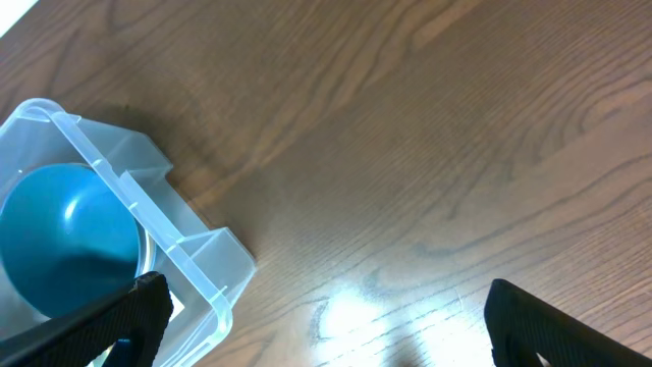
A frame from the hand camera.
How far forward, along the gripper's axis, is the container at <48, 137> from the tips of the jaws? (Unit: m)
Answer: 0.242
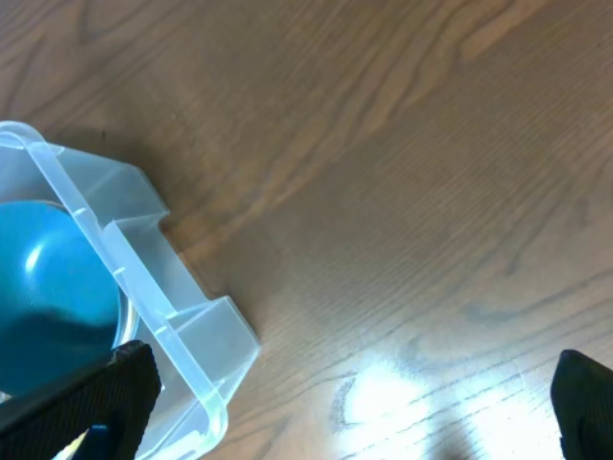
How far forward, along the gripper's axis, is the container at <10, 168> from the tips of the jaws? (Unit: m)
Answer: 0.238
